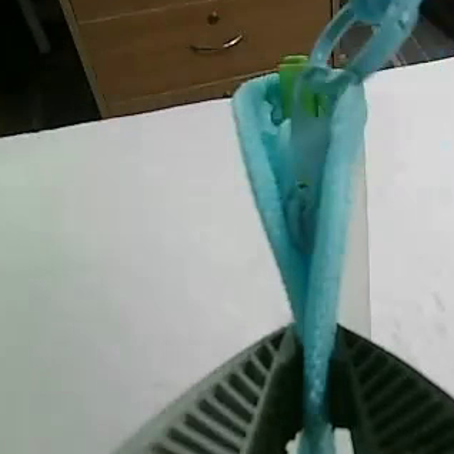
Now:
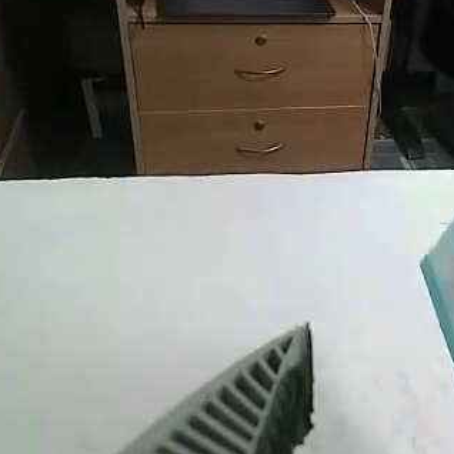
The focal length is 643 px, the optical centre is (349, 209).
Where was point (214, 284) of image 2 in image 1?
[176, 246]
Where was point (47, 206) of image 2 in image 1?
out of view
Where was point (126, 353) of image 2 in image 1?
[88, 345]
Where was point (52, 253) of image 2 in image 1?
out of view
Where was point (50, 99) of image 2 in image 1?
out of view
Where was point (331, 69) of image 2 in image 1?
out of view
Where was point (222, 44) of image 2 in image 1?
out of view
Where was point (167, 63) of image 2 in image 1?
out of view
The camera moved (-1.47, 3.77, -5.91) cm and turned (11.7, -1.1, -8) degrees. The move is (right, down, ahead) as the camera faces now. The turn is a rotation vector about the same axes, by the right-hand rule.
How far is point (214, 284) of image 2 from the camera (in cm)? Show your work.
Same point in image 1: (176, 246)
Lens distortion: small
Corrected for the turn = (176, 246) rotated by (-11.7, 1.1, 8) degrees = (171, 356)
Parallax in y = 356 - 284 = 72 px
Pixels from centre = 356 - 209 = 147 px
Depth = (focal length · move down - pixels from centre · move ahead) / parallax = (643 · 3.77 - 147 · (-5.91)) / 72 = (2424.11 - (-868.77)) / 72 = 3292.88 / 72 = 45.7 cm
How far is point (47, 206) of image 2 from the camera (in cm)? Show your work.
Same point in image 1: out of view, so can't triangulate
Depth by eye ≈ 52.2 cm
